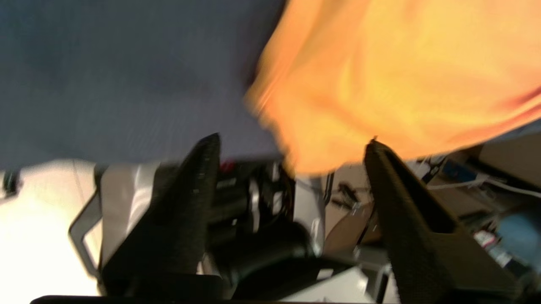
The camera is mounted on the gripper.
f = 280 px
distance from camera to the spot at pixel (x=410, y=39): 16.2cm
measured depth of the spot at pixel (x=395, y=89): 18.7cm
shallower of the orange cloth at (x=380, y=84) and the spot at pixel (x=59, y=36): the spot at pixel (x=59, y=36)
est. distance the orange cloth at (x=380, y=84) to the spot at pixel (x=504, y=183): 127.7cm
